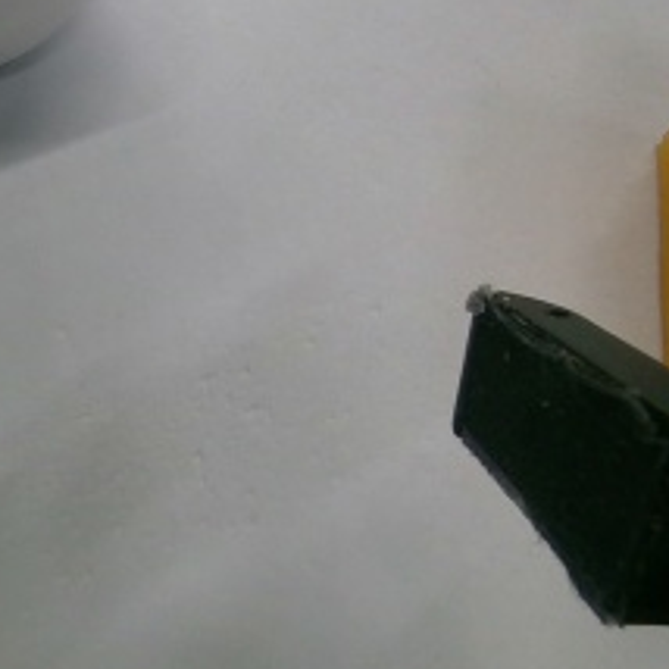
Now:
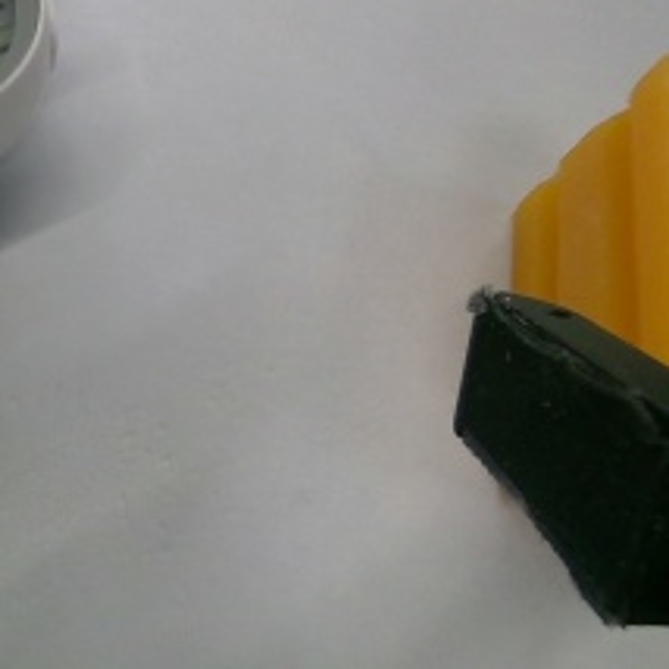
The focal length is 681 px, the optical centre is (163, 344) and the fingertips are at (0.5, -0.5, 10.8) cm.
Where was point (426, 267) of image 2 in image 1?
[554, 202]
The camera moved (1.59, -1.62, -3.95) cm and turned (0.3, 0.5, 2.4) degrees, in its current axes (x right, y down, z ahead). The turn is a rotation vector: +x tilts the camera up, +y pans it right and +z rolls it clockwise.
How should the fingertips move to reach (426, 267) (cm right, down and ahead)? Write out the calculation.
In image 1: (554, 202)
Lens distortion: small
With the camera's turn undone = (554, 202) rotated by (-0.3, -0.5, -2.4) degrees = (540, 190)
Shift in x = 540 - 426 = 114 px
Pixels from centre = 540 - 163 = 377 px
Depth = (focal length · move right - pixels from centre · move ahead) / shift = (681 · 1.59 - 377 · (-3.95)) / 114 = (1082.79 - (-1489.15)) / 114 = 2571.94 / 114 = 22.6 cm
Right of the camera = (x - centre x) · depth / focal length = (426 - 163) · 22.6 / 681 = 8.7 cm
Down from the camera = (y - centre y) · depth / focal length = (267 - 344) · 22.6 / 681 = -2.6 cm
Offset = (right, down, depth) - fingertips = (8.7, -2.6, 22.6) - (0.5, -0.5, 10.8) = (8.2, -2.1, 11.8) cm
Between the fingers? no
